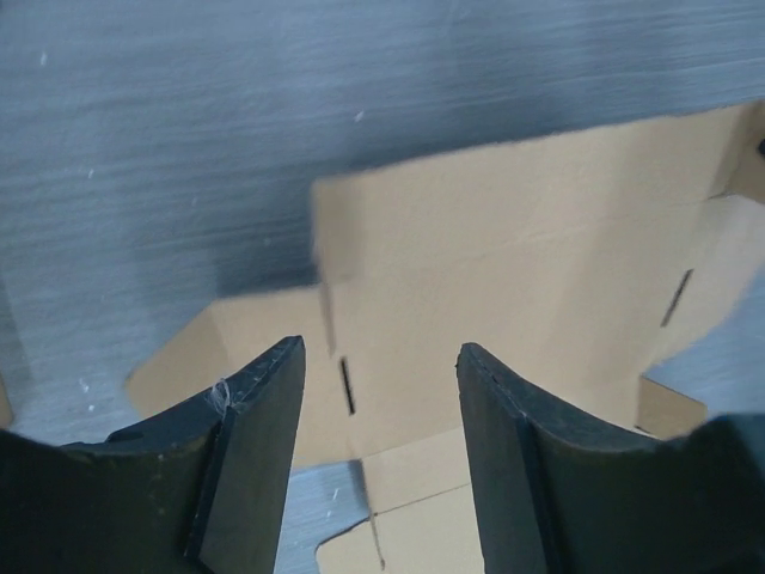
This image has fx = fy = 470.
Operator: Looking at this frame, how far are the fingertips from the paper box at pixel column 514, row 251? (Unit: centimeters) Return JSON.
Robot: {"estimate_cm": 14.9}
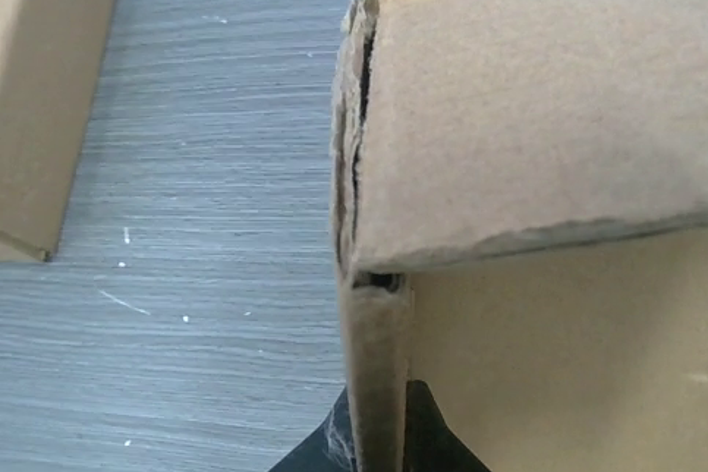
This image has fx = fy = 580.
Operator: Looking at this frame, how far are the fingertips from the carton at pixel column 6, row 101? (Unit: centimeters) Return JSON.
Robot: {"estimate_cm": 28.4}
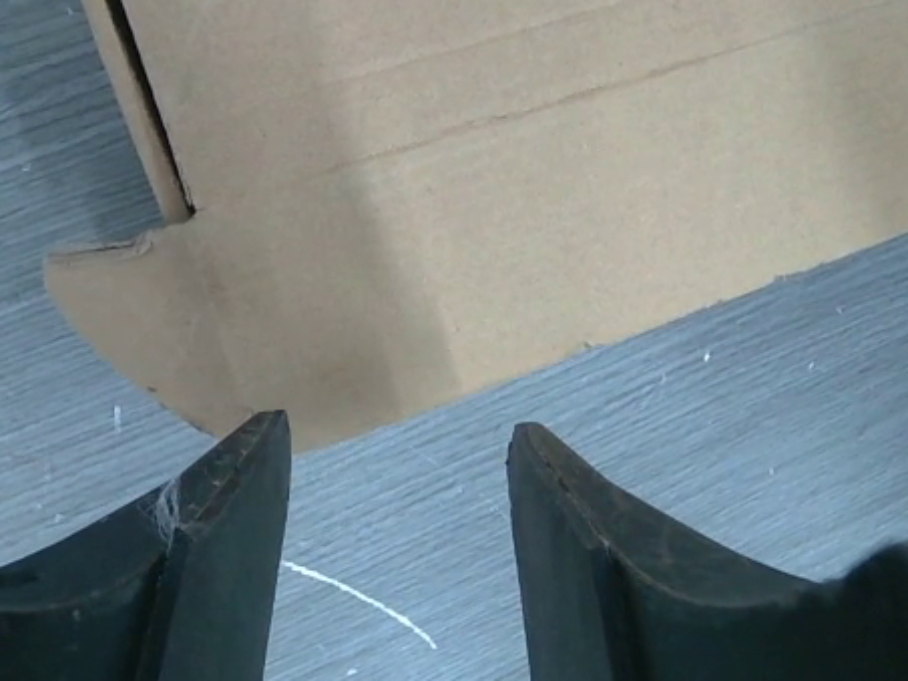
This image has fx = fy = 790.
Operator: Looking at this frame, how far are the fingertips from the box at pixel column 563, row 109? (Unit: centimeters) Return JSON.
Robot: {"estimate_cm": 8.1}
